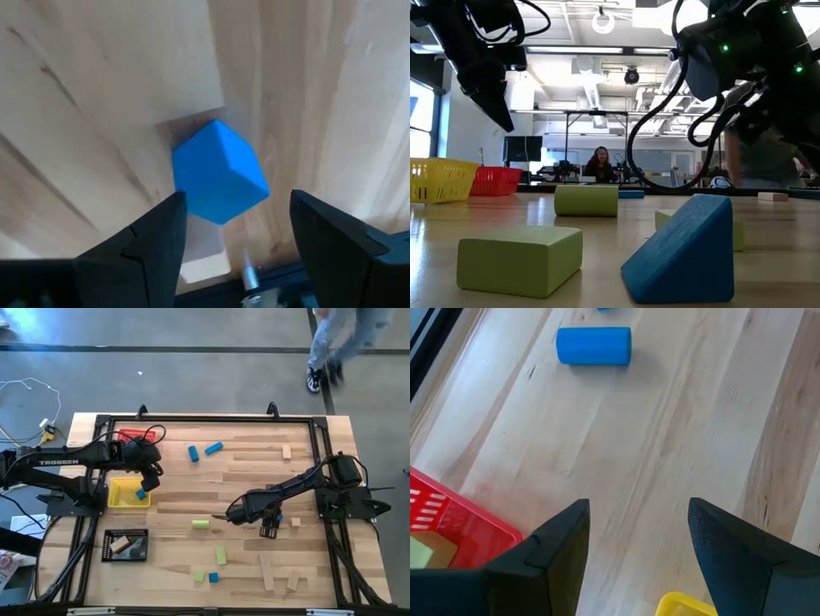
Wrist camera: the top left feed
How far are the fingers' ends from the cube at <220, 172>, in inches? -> 0.6 in
